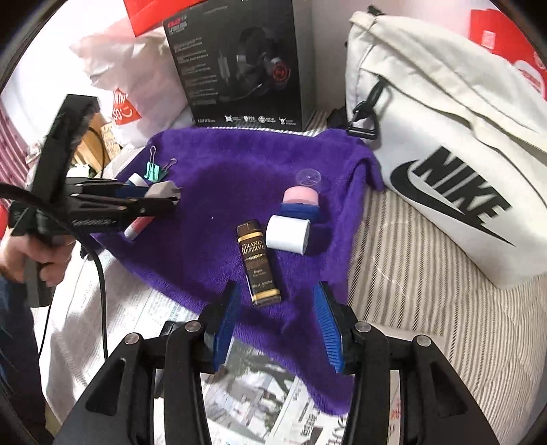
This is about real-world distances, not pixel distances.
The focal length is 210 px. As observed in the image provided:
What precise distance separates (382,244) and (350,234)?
55 mm

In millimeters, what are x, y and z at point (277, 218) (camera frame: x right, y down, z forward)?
(-1, -12, 172)

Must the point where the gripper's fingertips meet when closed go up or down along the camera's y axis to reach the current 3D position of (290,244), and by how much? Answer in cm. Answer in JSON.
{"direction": "up", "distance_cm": 2.8}

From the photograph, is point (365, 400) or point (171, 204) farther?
point (171, 204)

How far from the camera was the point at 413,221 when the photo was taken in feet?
0.624

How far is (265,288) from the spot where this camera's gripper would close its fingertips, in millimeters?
32

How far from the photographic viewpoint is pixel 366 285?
16.4 centimetres

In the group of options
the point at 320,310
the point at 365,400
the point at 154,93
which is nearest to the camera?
the point at 365,400

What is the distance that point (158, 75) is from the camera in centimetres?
23.6

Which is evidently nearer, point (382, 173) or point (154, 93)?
point (382, 173)

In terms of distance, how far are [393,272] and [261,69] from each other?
11.46 inches

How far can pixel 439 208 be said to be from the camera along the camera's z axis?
6.08 inches

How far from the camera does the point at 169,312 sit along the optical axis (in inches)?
6.65

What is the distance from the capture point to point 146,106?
0.263 meters

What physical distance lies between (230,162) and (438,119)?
24.2 cm

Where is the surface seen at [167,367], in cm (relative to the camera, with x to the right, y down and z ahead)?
(-3.5, 4.3, 5.0)

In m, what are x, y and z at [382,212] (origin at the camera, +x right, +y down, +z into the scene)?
(0.110, -0.022, 0.202)

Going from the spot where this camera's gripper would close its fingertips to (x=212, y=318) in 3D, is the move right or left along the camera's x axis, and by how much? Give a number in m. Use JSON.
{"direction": "left", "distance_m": 0.028}

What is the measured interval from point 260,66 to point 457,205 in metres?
0.283

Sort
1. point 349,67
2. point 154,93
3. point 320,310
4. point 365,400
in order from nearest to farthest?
point 365,400 → point 320,310 → point 349,67 → point 154,93

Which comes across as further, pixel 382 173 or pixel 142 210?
pixel 382 173

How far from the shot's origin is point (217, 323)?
0.246ft

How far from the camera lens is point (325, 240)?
184 mm

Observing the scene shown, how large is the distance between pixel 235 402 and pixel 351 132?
254mm

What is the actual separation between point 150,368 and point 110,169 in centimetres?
47.6

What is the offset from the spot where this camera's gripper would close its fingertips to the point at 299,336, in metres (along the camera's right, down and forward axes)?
(0.015, 0.040, 0.013)

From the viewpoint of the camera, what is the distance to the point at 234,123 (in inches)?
12.57
